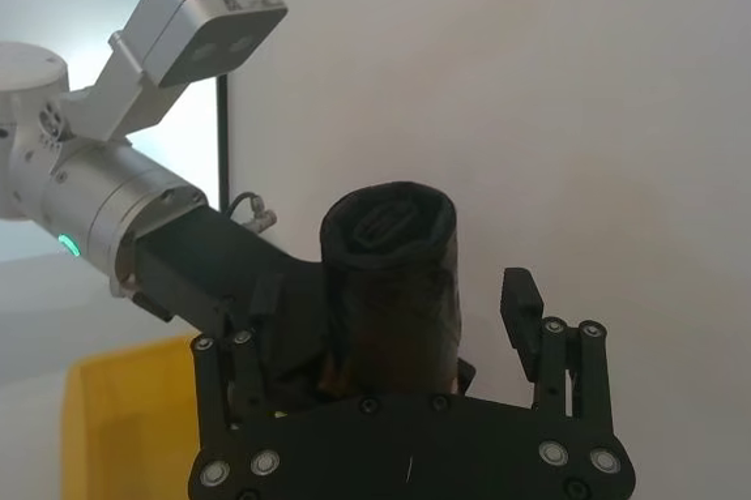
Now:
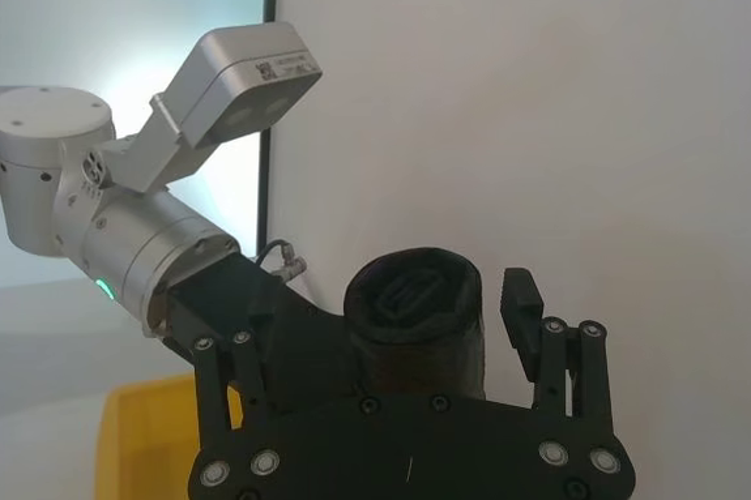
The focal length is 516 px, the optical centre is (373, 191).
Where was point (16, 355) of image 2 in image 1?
out of view
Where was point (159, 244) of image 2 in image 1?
[124, 196]
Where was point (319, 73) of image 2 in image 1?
[284, 10]
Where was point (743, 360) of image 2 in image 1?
[692, 292]
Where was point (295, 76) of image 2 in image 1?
[261, 9]
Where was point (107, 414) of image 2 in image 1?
[72, 385]
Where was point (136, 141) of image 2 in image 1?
[95, 89]
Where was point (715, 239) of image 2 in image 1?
[667, 179]
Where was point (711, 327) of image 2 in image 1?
[663, 263]
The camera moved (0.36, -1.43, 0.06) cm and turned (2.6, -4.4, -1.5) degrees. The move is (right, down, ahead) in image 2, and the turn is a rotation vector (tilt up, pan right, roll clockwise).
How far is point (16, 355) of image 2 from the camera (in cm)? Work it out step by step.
In image 1: out of view, so can't triangulate
Depth: about 58.4 cm
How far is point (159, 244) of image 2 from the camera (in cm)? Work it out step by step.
In image 1: (124, 196)
Lens distortion: small
With the camera's turn undone = (124, 196) rotated by (-2.6, 4.4, 1.5) degrees = (171, 213)
Parallax in y = 213 - 244 = -31 px
Pixels from centre = 213 - 191 = 22 px
Depth = (focal length * move down - pixels from centre * move ahead) / parallax = (516 * (-1.43) - 22 * 0.06) / (-31) = (-737.88 - 1.32) / (-31) = -739.2 / (-31) = 23.8 cm
